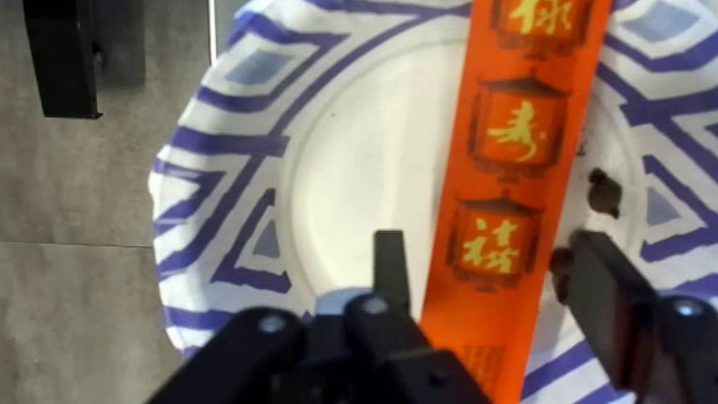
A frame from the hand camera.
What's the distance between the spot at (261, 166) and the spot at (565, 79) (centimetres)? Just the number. 8
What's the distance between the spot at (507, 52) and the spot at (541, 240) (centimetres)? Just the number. 5
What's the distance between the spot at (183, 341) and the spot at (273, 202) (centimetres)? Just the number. 5
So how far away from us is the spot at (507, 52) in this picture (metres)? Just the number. 0.14
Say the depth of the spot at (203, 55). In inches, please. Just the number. 41
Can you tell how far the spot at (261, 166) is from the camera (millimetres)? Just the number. 181
